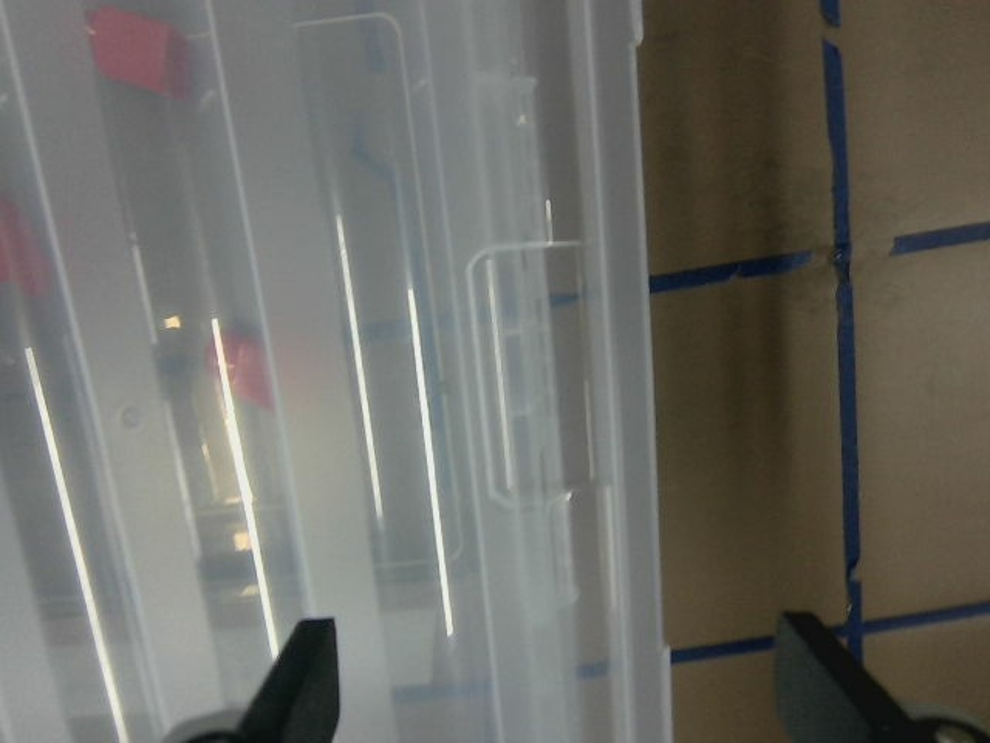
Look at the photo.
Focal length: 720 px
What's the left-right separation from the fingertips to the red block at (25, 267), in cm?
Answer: 18.5 to the left
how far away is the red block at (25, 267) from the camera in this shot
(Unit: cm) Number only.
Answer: 26.0
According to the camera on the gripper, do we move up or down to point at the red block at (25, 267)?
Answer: up
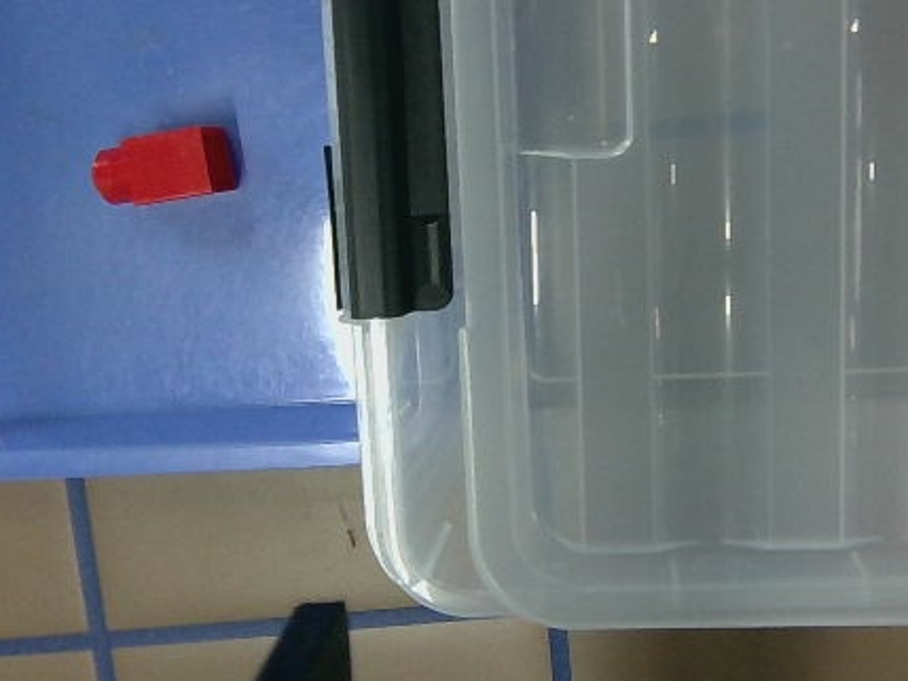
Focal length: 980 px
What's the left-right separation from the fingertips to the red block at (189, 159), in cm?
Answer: 19.2 to the left
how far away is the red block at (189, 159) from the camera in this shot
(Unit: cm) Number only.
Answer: 45.0
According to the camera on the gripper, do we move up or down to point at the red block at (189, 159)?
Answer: up
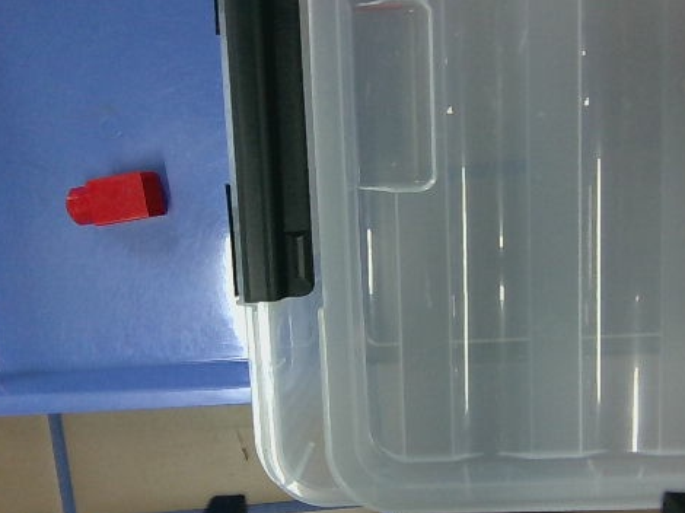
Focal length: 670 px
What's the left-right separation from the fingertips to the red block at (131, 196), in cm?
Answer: 19.6 to the left
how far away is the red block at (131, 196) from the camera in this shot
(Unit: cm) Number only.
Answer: 45.1
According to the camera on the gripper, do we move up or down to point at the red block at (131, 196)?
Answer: up
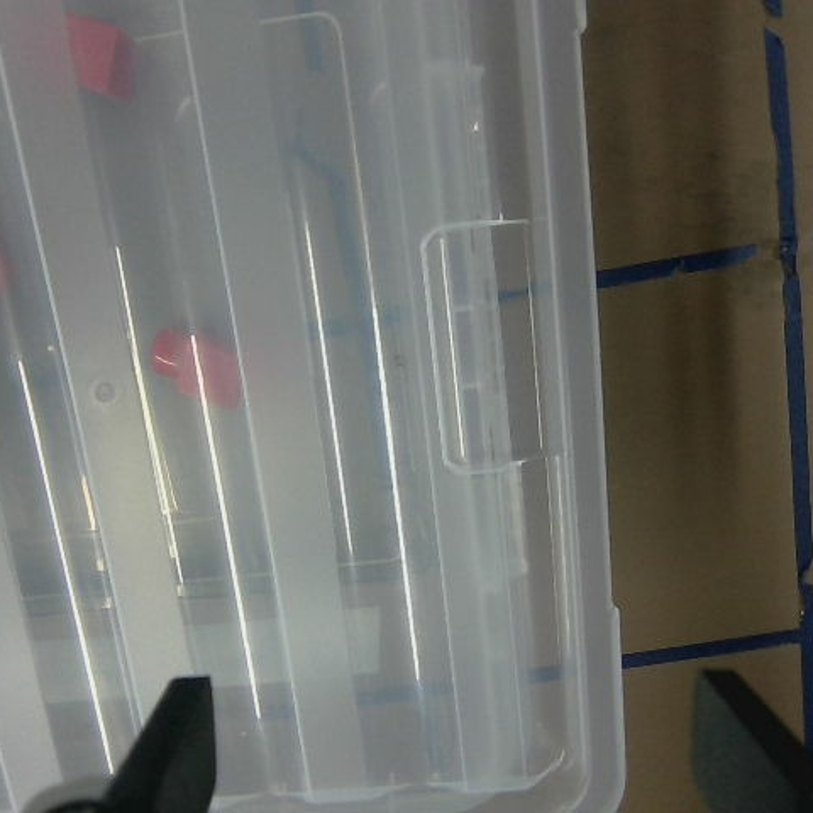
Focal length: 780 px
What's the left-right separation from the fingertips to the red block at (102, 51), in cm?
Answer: 11.2 to the left
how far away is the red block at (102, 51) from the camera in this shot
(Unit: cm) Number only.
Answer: 26.9
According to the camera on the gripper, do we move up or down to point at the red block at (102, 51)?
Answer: up
